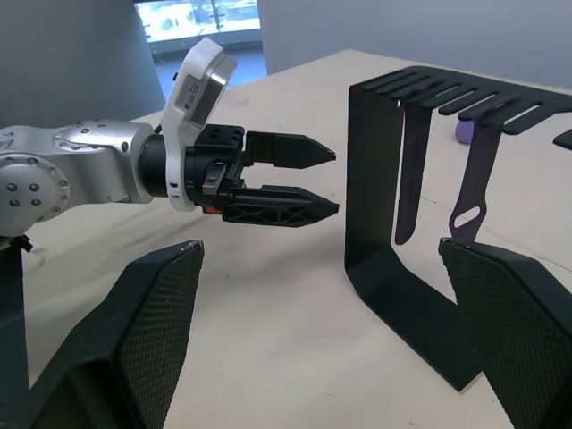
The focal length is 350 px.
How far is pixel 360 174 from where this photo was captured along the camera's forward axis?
246mm

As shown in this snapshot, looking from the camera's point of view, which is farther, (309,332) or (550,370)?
(309,332)

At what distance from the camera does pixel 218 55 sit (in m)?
0.21

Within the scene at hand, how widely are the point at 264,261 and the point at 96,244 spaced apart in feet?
0.65

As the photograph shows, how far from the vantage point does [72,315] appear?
313mm

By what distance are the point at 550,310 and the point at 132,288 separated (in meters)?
0.08

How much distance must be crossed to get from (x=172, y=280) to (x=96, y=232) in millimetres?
378

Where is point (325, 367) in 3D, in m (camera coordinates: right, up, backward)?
(0.029, -0.108, -0.245)

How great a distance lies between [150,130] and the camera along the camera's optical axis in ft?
0.88

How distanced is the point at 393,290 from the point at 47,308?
12.26 inches

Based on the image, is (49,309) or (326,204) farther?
(49,309)

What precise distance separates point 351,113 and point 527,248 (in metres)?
0.22

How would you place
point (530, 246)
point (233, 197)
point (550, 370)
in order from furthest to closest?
point (530, 246), point (233, 197), point (550, 370)

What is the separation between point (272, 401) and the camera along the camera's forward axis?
0.23 m

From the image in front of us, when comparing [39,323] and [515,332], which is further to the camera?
[39,323]

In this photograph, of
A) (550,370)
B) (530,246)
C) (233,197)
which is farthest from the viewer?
(530,246)

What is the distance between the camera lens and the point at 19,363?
27.7cm

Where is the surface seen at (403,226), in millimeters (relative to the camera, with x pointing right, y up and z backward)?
(91, -10, -266)

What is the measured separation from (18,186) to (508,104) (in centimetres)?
28.5

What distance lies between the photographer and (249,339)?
27.1 centimetres

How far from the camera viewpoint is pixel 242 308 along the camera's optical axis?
294 millimetres

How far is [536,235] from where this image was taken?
1.045 feet

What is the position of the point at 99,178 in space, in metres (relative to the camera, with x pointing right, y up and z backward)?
(-0.131, 0.025, -0.249)
